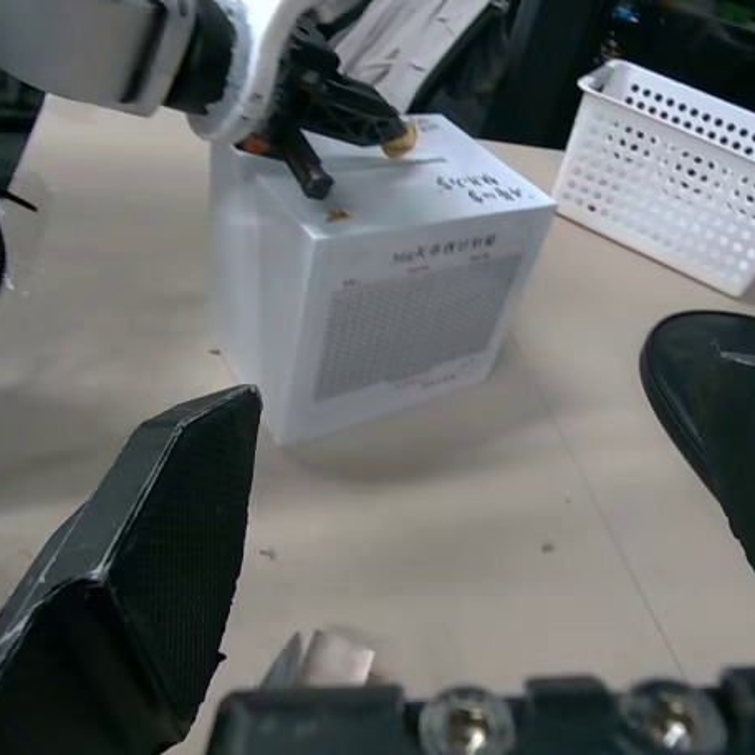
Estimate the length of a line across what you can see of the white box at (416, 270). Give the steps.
True size ~ 20.2 cm
Edge pixels: (208, 301), (536, 253)
Size in pixels = sqrt((536 - 208)**2 + (301 - 253)**2) = 331 px
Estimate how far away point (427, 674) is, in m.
0.299
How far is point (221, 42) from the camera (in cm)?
26.5
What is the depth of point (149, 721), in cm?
6.7
